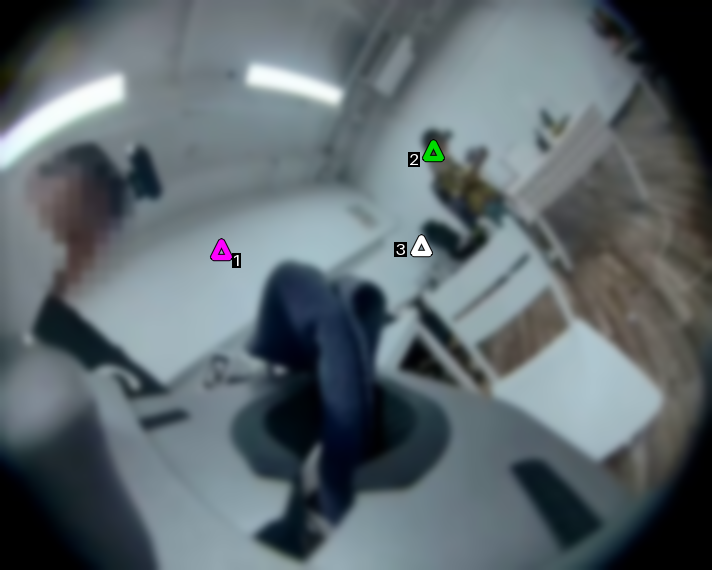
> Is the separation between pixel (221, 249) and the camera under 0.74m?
no
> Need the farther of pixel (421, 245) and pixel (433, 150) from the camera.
pixel (421, 245)
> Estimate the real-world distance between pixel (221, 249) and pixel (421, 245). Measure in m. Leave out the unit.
3.12
